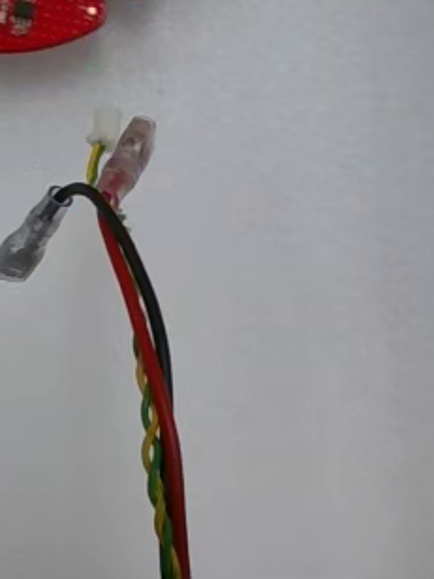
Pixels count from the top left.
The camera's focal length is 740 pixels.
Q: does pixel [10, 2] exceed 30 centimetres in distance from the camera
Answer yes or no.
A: No
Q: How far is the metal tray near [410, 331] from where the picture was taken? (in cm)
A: 21.8 centimetres
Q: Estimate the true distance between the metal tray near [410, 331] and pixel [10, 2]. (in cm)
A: 13.9 centimetres
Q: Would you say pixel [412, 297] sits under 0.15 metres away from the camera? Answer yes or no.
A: No
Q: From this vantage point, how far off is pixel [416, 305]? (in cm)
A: 21.8 centimetres
